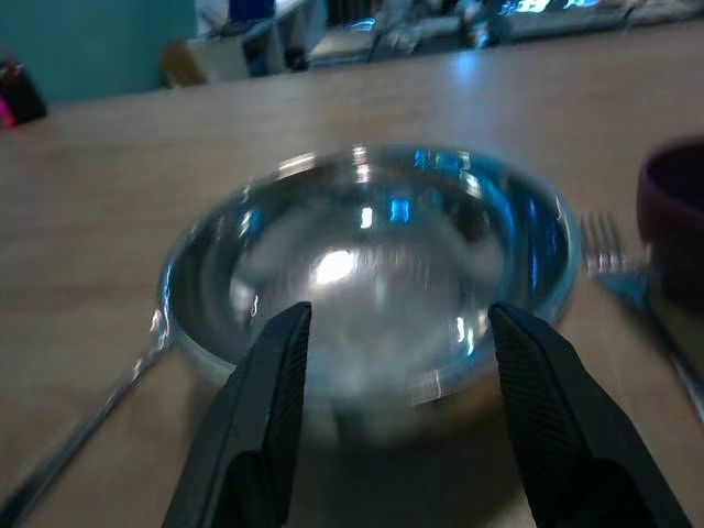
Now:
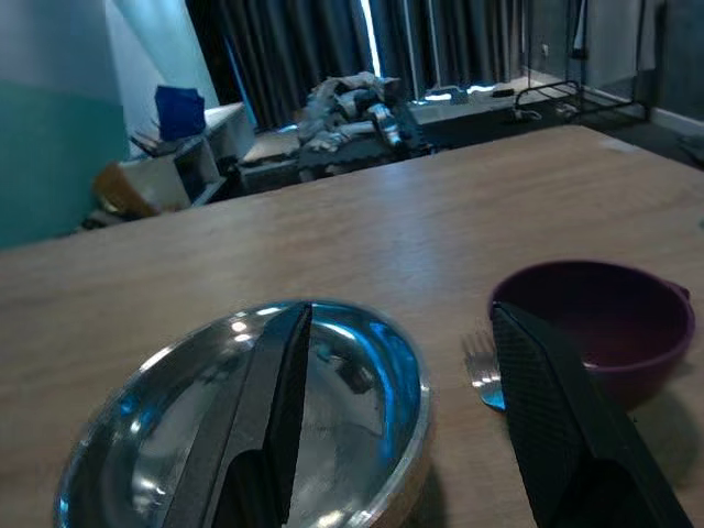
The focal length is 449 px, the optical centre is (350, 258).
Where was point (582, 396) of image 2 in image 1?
on the gripper
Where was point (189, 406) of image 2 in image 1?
[291, 228]
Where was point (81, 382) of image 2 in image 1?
[166, 214]
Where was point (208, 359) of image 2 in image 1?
[316, 186]
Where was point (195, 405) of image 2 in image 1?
[297, 228]
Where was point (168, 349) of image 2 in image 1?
[272, 166]
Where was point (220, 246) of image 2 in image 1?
[302, 110]
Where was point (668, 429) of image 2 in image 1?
out of view
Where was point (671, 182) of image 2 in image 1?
out of view
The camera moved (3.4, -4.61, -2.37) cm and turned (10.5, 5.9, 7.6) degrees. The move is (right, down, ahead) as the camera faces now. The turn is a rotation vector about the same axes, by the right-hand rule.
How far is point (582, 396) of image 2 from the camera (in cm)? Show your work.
Same point in image 1: it moves with the camera, so can't triangulate
Estimated depth ~ 7.2 cm
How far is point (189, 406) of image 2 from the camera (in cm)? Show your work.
Same point in image 1: (291, 228)
Lens distortion: small
Without the rotation = (291, 228) rotated by (-10.5, -5.9, -7.6) degrees = (245, 322)
Shift in y = 322 - 406 = -84 px
Pixels from centre = 322 - 258 = 64 px
Depth = (focal length * move down - pixels from centre * move ahead) / shift = (449 * (-4.61) - 64 * (-2.37)) / (-84) = (-2069.89 - (-151.68)) / (-84) = -1918.21 / (-84) = 22.8 cm
